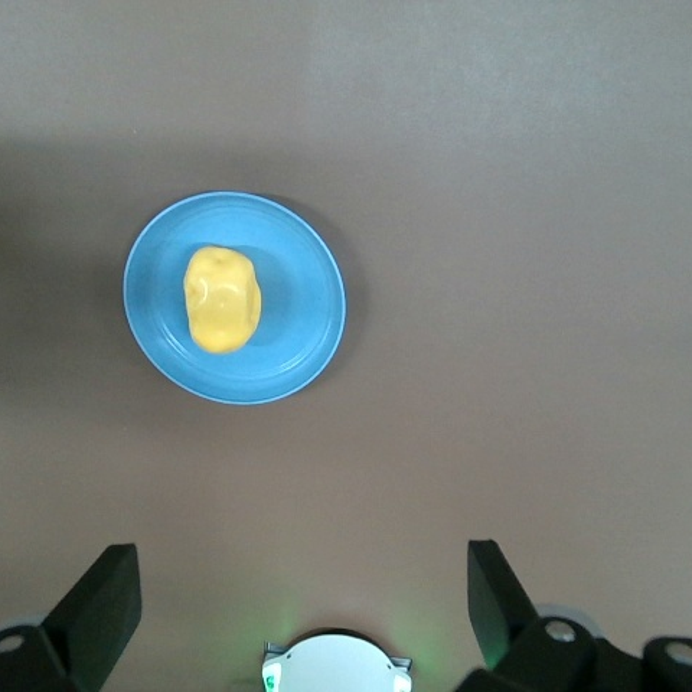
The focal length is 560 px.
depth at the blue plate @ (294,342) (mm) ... 527
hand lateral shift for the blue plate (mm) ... left 29
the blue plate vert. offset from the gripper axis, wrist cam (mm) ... up 23
